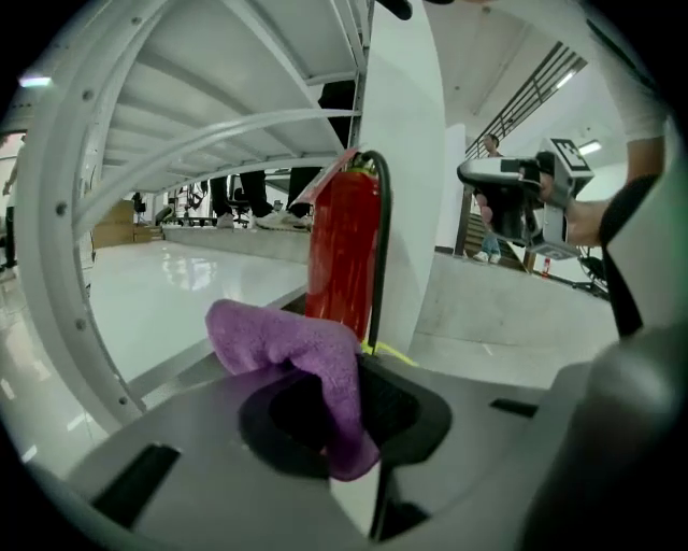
Looking through the camera, the surface at (281, 161) is about 54.0 centimetres away.
The range from the camera to the soft cloth at (291, 343) is 8.0 centimetres.
Looking at the surface at (375, 270) and the surface at (331, 156), the camera sits closer to the surface at (375, 270).
